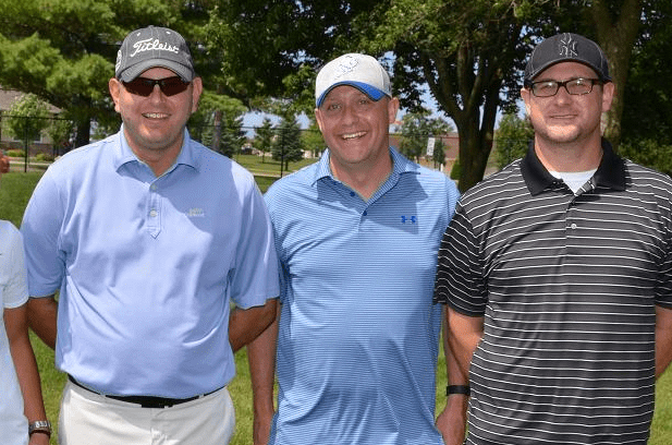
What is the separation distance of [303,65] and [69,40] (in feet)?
39.6

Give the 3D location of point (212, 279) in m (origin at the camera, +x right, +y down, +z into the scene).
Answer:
(-0.46, 0.21, 3.40)

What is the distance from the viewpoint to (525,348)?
3.30m

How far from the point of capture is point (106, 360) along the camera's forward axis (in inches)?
129

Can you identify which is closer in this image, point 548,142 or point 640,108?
point 548,142

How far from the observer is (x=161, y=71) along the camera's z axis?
11.4 feet

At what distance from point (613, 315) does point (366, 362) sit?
90cm

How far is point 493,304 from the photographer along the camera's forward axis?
340 centimetres

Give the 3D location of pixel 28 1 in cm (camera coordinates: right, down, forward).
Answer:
(-1073, -772, 3200)

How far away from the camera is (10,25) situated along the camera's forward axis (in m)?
33.3

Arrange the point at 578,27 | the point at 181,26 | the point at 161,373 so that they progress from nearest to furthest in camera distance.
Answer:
the point at 161,373 → the point at 578,27 → the point at 181,26

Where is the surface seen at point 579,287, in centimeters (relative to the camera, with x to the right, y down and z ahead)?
(84, 23, 327)

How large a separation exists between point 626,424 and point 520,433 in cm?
37

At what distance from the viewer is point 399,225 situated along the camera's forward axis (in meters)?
3.58

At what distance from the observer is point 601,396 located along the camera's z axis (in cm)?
329

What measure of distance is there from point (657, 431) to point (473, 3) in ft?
46.6

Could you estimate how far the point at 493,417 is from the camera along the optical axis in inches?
132

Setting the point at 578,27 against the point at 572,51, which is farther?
the point at 578,27

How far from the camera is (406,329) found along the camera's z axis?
352 cm

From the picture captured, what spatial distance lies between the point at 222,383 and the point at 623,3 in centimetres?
2250

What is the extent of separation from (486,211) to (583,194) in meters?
0.34

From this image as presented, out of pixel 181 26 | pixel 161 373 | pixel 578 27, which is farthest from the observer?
pixel 181 26

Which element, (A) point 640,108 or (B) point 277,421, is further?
(A) point 640,108
